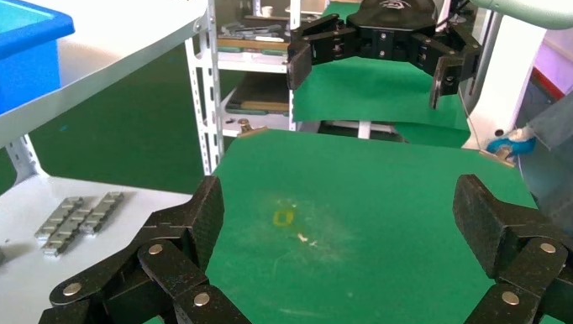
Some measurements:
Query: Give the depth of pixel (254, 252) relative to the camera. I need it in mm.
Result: 530 mm
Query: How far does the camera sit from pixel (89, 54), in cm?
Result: 46.6 cm
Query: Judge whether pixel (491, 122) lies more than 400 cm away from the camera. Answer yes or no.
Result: no
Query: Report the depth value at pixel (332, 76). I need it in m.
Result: 1.364 m
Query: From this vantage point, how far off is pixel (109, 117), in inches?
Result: 95.0 in
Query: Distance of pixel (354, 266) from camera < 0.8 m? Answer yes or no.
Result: yes
